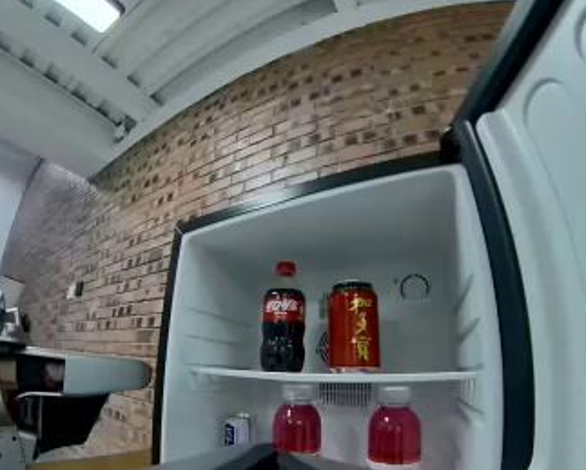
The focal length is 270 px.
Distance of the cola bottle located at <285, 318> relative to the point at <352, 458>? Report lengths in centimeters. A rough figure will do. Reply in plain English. It comes to 26 cm.
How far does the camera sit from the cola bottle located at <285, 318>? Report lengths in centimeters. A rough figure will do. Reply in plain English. Approximately 35 cm.
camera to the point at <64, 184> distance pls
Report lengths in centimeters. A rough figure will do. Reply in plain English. Looks like 245 cm.
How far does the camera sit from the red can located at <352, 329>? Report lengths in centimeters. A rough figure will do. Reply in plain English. The camera is 31 cm from the red can located at <352, 329>.
